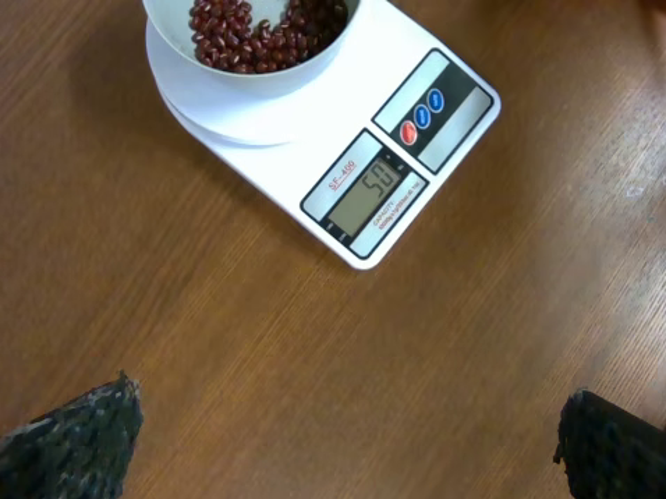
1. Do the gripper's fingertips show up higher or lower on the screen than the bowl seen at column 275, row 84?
lower
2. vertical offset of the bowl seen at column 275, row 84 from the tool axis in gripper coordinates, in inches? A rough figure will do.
up by 2 in
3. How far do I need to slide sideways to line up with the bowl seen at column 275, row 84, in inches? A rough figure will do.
left by 2 in
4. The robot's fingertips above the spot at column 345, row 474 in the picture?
yes
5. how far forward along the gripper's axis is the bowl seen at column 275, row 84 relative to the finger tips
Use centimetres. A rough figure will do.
19 cm
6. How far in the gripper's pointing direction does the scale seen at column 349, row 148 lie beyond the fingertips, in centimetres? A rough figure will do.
22 cm
